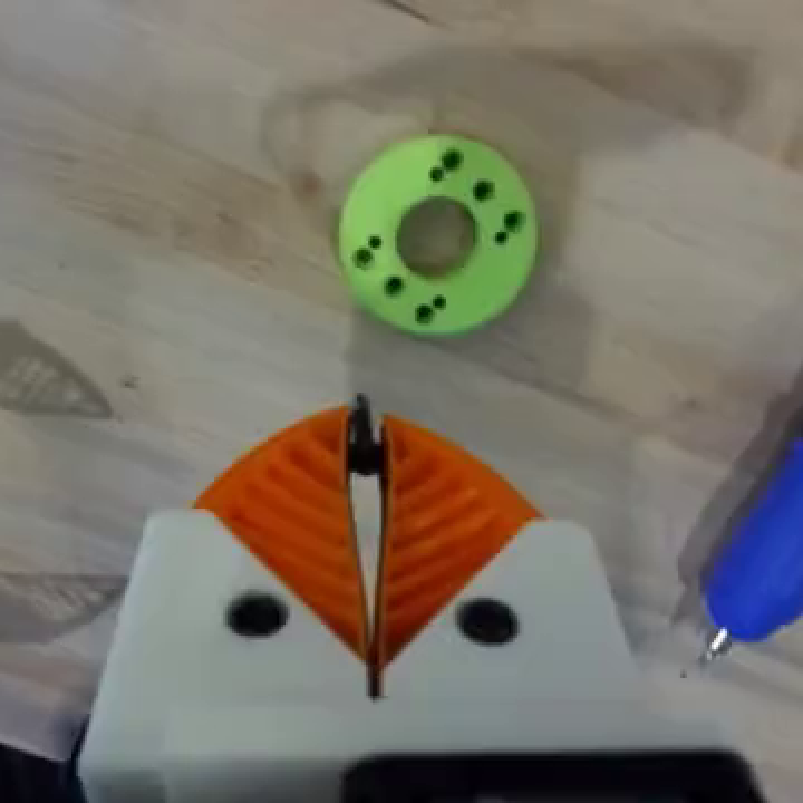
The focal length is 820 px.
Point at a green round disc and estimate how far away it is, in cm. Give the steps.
Location: (451, 168)
Endpoints: (340, 235), (536, 235)
Size in the image = 536 - 340 = 196 px
True size: about 8.8 cm
Depth = focal length * true size / size in the image = 820 * 8.8 / 196 = 36.8 cm
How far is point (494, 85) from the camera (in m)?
0.36
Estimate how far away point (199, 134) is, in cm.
37.2
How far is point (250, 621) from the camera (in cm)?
13.4
